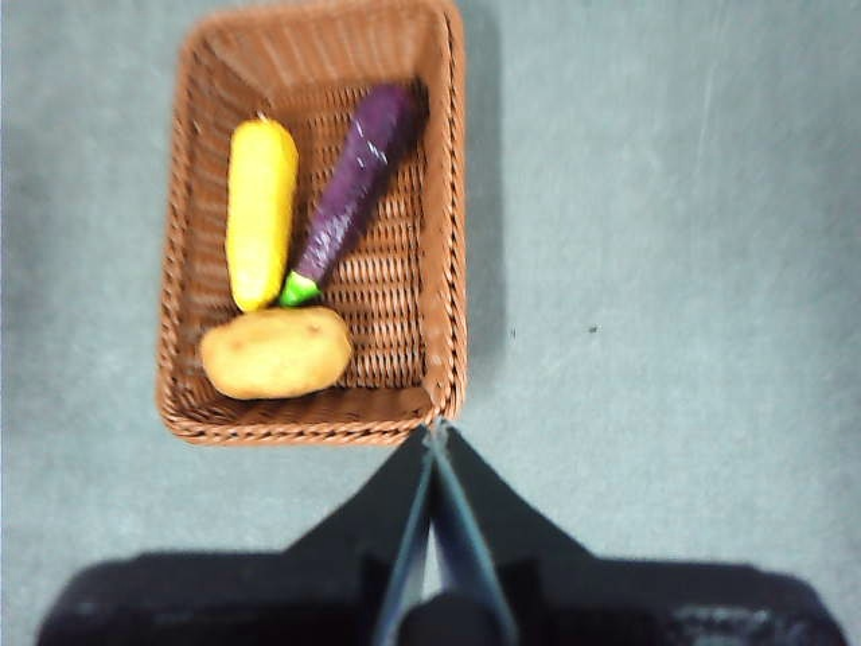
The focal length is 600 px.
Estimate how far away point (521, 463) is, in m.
0.40
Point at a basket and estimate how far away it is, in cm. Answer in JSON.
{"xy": [293, 63], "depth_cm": 43.0}
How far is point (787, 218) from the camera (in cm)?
39.8
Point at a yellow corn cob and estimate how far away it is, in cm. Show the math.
Position in the image: (264, 155)
Edges: (254, 309), (266, 118)
Size in pixels = sqrt((266 - 254)^2 + (309 - 118)^2) = 191 px
Physical size ≈ 12.7 cm
Depth = focal length * physical size / size in pixels = 600 * 12.7 / 191 = 39.9 cm
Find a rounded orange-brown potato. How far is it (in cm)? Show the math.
Position in the image: (276, 353)
Edges: (201, 356), (351, 350)
Size in pixels = sqrt((351 - 201)^2 + (356 - 350)^2) = 150 px
Physical size ≈ 9.0 cm
Depth = focal length * physical size / size in pixels = 600 * 9.0 / 150 = 36.0 cm
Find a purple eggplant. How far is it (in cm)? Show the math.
Position in the image: (381, 135)
Edges: (314, 296), (400, 87)
Size in pixels = sqrt((400 - 314)^2 + (296 - 87)^2) = 226 px
Physical size ≈ 14.7 cm
Depth = focal length * physical size / size in pixels = 600 * 14.7 / 226 = 39.0 cm
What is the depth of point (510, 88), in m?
0.44
